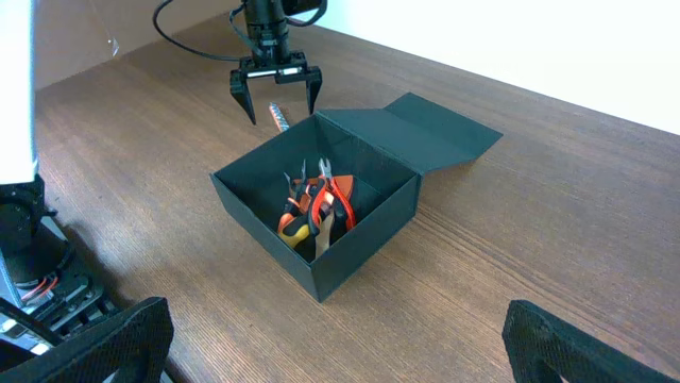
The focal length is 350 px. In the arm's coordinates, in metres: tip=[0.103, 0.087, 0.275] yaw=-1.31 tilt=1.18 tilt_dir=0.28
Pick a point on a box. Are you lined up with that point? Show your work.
Box: at (388, 144)
Going straight down, the gripper lands: below the image
Gap right in the image ≈ 0.057 m
Gap up in the image ≈ 0.333 m
Image right, in the arm's axes = (cos(yaw), sin(yaw)) = (cos(-1.31), sin(-1.31)) = (0.258, -0.966)
Image up, in the arm's axes = (-sin(yaw), cos(yaw)) = (0.966, 0.258)
Move = gap right * image right + gap up * image up = 0.057 * (0.258, -0.966) + 0.333 * (0.966, 0.258) = (0.336, 0.031) m
New position = tip + move = (0.103, 0.087) + (0.336, 0.031) = (0.439, 0.118) m
Length of the move = sqrt(0.336^2 + 0.031^2) = 0.337 m
Lined up (within 0.02 m)? 0.337 >= 0.02, so no
